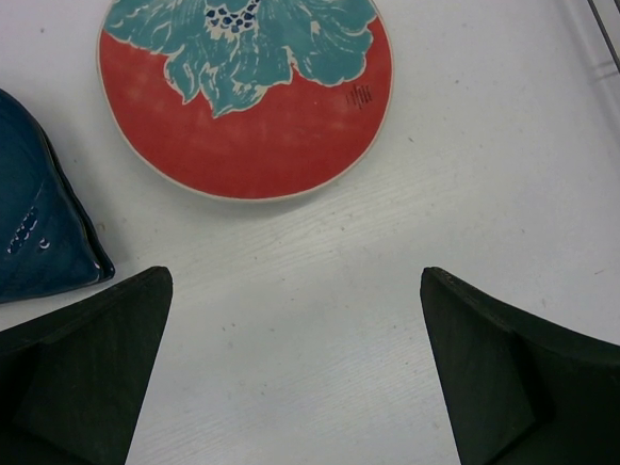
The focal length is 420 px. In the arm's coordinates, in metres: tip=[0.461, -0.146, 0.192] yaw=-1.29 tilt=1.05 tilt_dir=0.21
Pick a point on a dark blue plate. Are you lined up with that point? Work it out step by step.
Dark blue plate: pixel (10, 204)
Spot straight below the gripper: (273, 288)
Error right in the picture ~ -0.185 m
Error up in the picture ~ 0.056 m
Picture right, in the arm's axes = (cos(yaw), sin(yaw)) = (cos(-1.29), sin(-1.29)) = (0.277, -0.961)
Picture up, in the arm's axes = (-sin(yaw), cos(yaw)) = (0.961, 0.277)
Move = error right * picture right + error up * picture up = -0.185 * (0.277, -0.961) + 0.056 * (0.961, 0.277) = (0.003, 0.193) m
Target = tip + move = (0.461, -0.146) + (0.003, 0.193) = (0.464, 0.047) m
Length of the move = sqrt(0.003**2 + 0.193**2) = 0.193 m
Lined up (within 0.02 m)? 0.193 >= 0.02, so no
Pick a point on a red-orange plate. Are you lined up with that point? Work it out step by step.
Red-orange plate: pixel (244, 86)
Spot straight below the gripper: (273, 288)
Error right in the picture ~ -0.026 m
Error up in the picture ~ 0.149 m
Picture right, in the arm's axes = (cos(yaw), sin(yaw)) = (cos(-1.29), sin(-1.29)) = (0.277, -0.961)
Picture up, in the arm's axes = (-sin(yaw), cos(yaw)) = (0.961, 0.277)
Move = error right * picture right + error up * picture up = -0.026 * (0.277, -0.961) + 0.149 * (0.961, 0.277) = (0.136, 0.066) m
Target = tip + move = (0.461, -0.146) + (0.136, 0.066) = (0.597, -0.080) m
Length of the move = sqrt(0.136**2 + 0.066**2) = 0.151 m
Lined up (within 0.02 m)? 0.151 >= 0.02, so no
